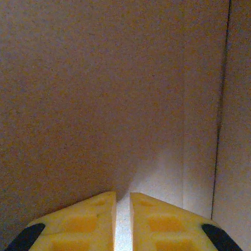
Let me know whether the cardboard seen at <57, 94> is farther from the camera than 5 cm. yes
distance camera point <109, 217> 6.8 cm
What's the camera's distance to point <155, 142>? 10.7 cm
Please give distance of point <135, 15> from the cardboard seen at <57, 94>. 4.5 cm
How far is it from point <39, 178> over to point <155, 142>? 6.0 cm
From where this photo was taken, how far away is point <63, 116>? 7.0 cm
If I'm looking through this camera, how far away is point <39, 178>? 6.9 cm
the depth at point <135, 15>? 8.1 cm
